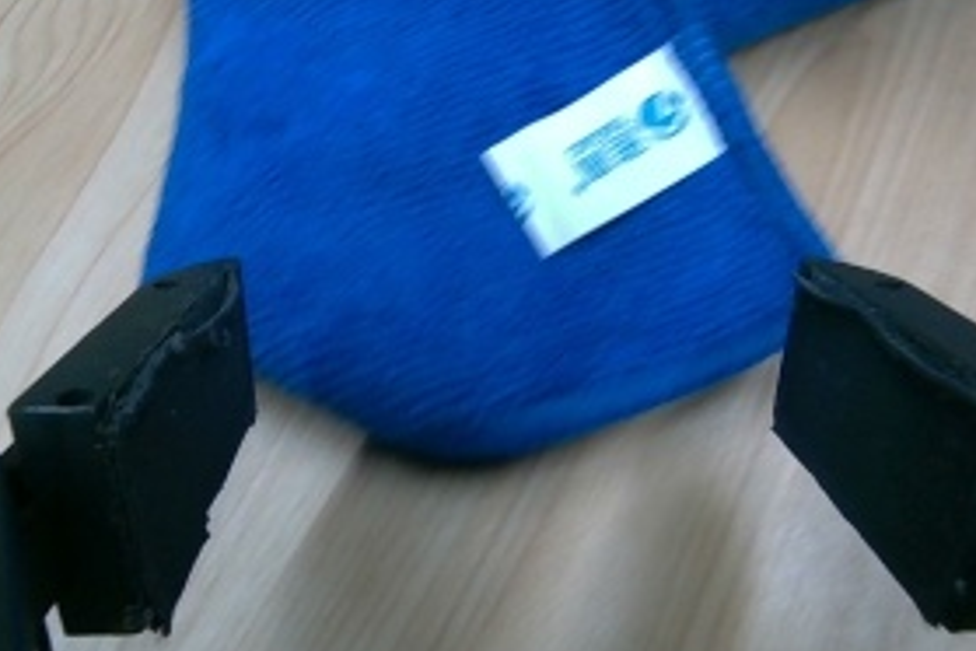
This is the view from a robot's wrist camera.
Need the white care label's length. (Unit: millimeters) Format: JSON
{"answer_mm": 36}
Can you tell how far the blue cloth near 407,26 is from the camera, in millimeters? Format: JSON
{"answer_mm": 140}
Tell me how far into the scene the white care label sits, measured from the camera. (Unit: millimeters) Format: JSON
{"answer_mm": 126}
